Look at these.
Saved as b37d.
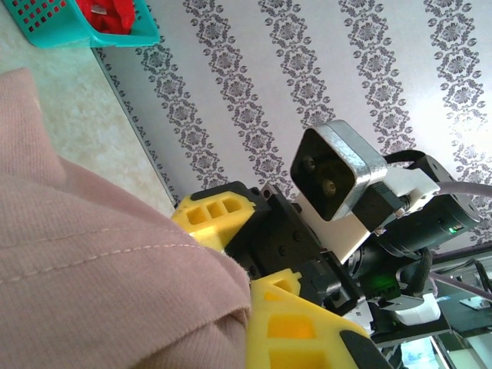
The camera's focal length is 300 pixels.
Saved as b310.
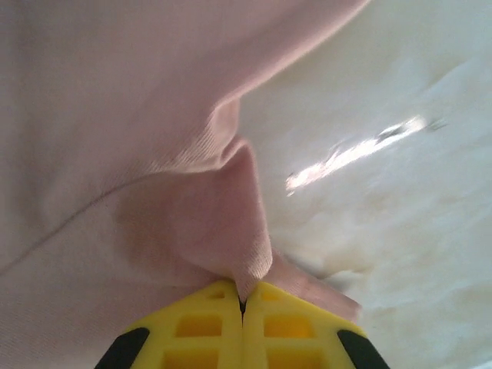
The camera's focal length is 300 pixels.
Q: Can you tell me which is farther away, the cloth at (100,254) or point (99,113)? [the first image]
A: It would be point (99,113).
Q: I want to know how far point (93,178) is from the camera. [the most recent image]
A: The camera is 93 mm from point (93,178).
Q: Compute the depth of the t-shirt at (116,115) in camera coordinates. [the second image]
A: That's 89 mm.
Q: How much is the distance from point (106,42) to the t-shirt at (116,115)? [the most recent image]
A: I'd say 20 mm.
